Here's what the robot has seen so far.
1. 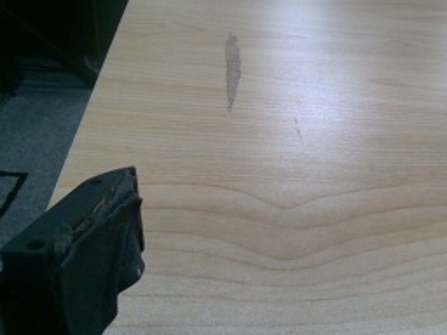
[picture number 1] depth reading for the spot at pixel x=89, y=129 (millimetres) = 188
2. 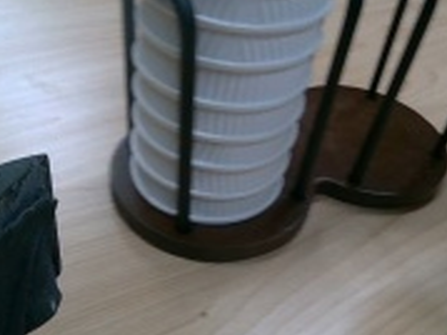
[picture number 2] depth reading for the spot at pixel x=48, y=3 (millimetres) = 432
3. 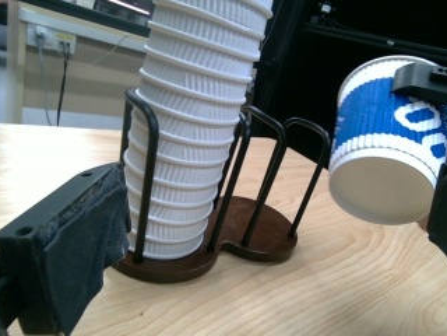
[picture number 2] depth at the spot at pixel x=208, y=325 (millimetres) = 229
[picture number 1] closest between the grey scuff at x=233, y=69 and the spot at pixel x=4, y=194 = grey scuff at x=233, y=69
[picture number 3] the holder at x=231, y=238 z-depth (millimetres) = 293
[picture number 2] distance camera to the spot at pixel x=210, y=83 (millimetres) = 209
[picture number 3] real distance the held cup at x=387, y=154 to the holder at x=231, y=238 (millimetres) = 181
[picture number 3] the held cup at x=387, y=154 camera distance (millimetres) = 146
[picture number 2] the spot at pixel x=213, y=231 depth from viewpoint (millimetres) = 255
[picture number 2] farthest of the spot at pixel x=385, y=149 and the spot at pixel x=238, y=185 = spot at pixel x=385, y=149
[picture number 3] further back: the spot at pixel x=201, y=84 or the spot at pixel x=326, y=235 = spot at pixel x=326, y=235
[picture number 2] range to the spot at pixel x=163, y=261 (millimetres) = 252
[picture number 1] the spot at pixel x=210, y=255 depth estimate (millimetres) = 140
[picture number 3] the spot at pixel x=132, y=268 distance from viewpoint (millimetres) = 231
